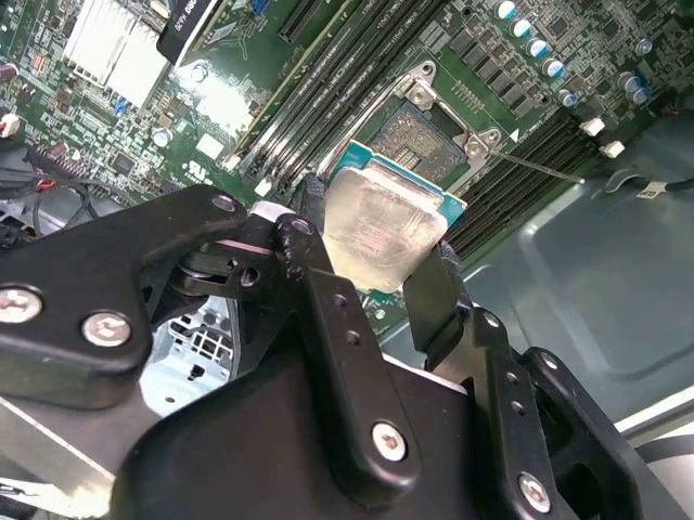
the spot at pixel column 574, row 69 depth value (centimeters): 22.9
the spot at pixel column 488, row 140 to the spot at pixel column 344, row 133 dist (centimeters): 8.4
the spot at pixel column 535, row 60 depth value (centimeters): 22.6
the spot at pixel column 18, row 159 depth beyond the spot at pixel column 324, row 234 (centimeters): 12.2
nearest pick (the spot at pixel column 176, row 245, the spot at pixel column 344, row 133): spot at pixel column 176, row 245
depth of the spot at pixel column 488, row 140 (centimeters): 25.1
